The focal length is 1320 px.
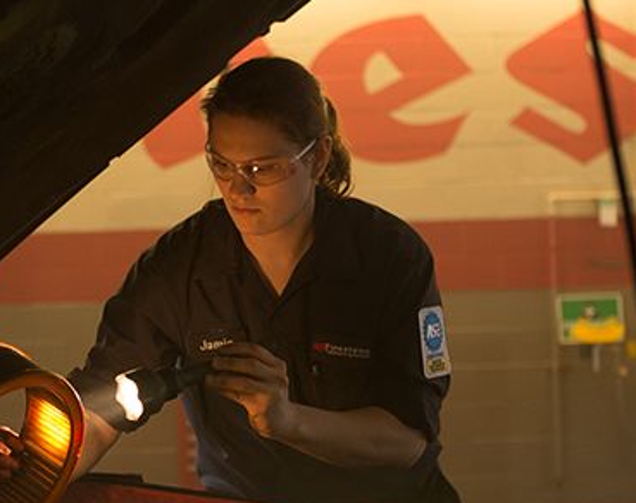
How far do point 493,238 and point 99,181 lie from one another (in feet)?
6.06

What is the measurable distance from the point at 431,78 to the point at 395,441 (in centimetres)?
421

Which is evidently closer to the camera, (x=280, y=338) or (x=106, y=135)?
(x=106, y=135)

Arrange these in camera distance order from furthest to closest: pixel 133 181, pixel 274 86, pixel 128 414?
pixel 133 181 > pixel 274 86 > pixel 128 414

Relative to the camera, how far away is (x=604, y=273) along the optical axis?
622 cm

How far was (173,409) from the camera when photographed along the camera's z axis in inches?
231

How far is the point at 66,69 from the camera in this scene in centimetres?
139

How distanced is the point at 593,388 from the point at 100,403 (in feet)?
15.0

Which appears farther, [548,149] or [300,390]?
[548,149]

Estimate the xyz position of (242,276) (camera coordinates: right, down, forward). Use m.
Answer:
(-0.13, 0.04, 2.30)

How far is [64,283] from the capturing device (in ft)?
19.4

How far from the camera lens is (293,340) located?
90.0 inches

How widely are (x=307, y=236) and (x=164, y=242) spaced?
26 cm

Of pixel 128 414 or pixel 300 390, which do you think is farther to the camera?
pixel 300 390

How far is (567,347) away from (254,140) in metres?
4.47

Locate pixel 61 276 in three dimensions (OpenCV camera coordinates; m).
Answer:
(-1.16, 0.11, 5.93)

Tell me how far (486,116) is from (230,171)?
14.2 feet

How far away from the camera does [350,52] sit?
20.0 feet

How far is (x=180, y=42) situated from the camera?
164 centimetres

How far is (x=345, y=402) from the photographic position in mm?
2218

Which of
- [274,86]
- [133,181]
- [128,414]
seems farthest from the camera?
[133,181]

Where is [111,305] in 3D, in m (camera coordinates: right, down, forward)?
(-0.36, 0.09, 2.26)

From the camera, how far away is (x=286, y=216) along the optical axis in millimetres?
2095
